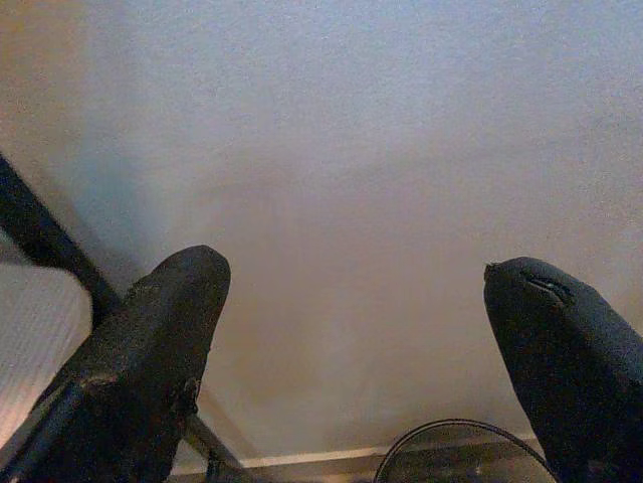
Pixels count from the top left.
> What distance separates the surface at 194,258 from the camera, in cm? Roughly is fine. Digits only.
9
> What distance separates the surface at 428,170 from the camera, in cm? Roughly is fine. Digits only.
31
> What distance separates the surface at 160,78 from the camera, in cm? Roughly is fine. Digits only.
24
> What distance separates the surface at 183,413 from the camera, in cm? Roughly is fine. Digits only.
7
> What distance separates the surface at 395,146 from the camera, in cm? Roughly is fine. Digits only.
29
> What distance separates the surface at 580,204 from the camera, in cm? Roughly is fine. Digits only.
34
